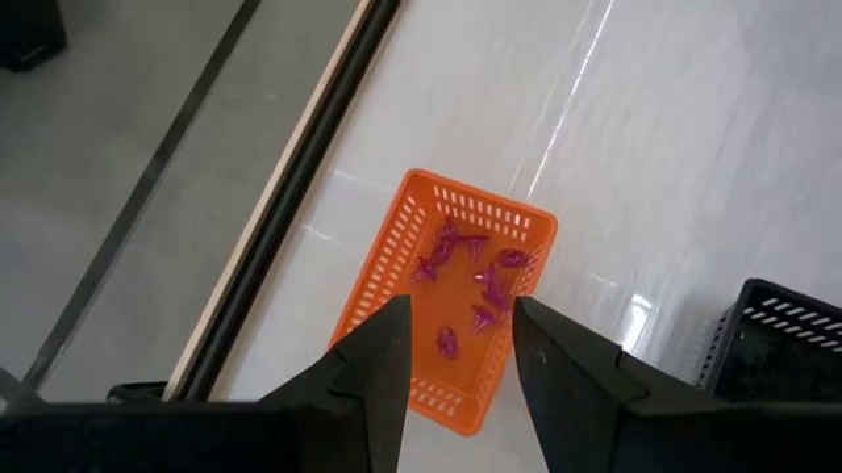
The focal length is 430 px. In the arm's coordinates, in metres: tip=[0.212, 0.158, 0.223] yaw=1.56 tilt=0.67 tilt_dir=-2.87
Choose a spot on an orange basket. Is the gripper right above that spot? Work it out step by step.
Orange basket: at (454, 382)
Spot straight below the gripper: (505, 351)
Offset right in the picture: about -0.039 m
Offset up in the picture: about -0.023 m
Picture right, in the arm's axes = (cos(yaw), sin(yaw)) = (cos(1.56), sin(1.56)) = (0.011, 1.000)
Picture up, in the arm's axes = (-sin(yaw), cos(yaw)) = (-1.000, 0.011)
Move = offset right * picture right + offset up * picture up = -0.039 * (0.011, 1.000) + (-0.023) * (-1.000, 0.011) = (0.023, -0.039) m
New position = tip + move = (0.212, 0.158) + (0.023, -0.039) = (0.235, 0.119) m
Length of the move = sqrt(0.023^2 + (-0.039)^2) = 0.045 m
Lined up (within 0.02 m)? 0.045 >= 0.02, so no
